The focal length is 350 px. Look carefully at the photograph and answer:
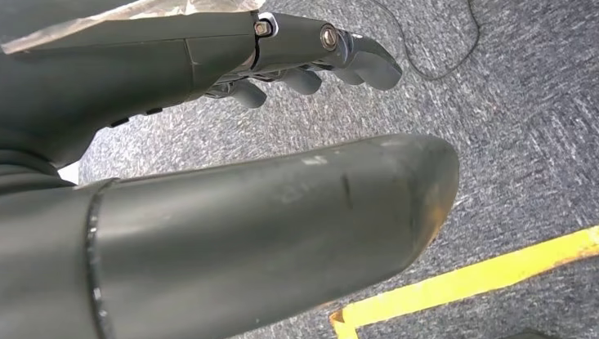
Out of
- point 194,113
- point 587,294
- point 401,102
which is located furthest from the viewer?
point 194,113

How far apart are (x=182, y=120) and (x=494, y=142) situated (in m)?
0.968

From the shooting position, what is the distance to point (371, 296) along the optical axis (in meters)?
0.763

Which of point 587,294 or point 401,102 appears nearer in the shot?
point 587,294

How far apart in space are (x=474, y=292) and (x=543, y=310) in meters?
0.105

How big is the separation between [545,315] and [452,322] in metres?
0.151

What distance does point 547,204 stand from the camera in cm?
61.8

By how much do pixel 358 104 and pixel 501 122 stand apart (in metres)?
0.313

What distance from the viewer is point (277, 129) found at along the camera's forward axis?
984 mm

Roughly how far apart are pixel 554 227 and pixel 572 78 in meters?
0.268

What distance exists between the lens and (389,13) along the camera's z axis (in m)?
0.855

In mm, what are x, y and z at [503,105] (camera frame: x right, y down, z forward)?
(397, -124, 682)

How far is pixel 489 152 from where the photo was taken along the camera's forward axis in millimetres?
682

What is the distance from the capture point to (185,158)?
1183mm

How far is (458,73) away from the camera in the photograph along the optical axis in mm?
741

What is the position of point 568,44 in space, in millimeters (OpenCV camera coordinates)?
(492, -229, 640)

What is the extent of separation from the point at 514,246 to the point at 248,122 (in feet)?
2.409

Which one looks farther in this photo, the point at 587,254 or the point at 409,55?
the point at 409,55

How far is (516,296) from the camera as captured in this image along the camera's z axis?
2.040 feet

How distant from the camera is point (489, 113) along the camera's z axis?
27.34 inches

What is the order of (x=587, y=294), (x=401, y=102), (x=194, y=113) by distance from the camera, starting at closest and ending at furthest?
(x=587, y=294) < (x=401, y=102) < (x=194, y=113)

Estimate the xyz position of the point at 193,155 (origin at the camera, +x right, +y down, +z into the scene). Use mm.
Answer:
(-352, -46, 1164)

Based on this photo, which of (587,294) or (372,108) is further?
(372,108)
